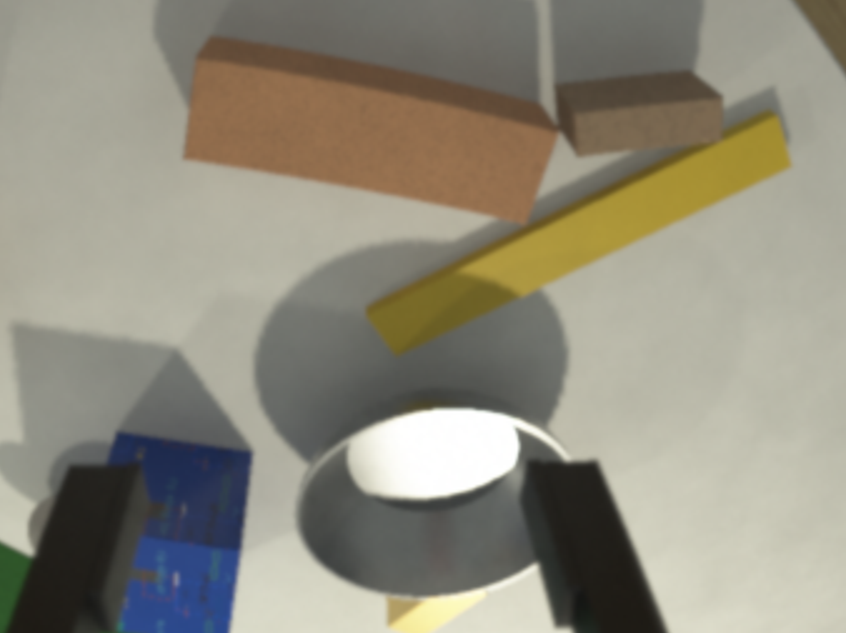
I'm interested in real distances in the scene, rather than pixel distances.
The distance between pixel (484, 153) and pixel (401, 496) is 8.2 inches.
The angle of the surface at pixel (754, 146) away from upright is 90°.
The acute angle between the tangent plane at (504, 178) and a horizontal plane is 0°.
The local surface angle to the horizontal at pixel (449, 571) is 68°.
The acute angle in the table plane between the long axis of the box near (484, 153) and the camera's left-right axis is 15°.
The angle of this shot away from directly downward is 35°.
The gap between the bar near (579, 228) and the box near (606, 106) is 0.6 inches.
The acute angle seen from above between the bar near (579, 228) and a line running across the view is 29°.
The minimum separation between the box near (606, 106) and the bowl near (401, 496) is 4.4 inches.
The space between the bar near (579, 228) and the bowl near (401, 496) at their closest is 0.7 inches.
